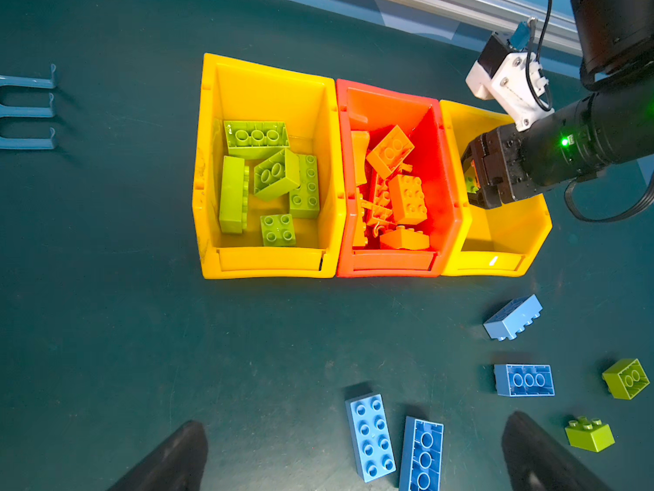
1. Real dimensions only: which is smaller, the yellow bin at (x=247, y=91) or the lime green brick at (x=590, y=433)?
lime green brick
2. Going by the image alone, is the lime green brick at (x=590, y=433) on the right or the left of the yellow bin at (x=247, y=91)?
right
3. What horizontal direction, left or right, takes the red plastic bin at (x=375, y=109) to the lime green brick at (x=590, y=433) in this picture?
right
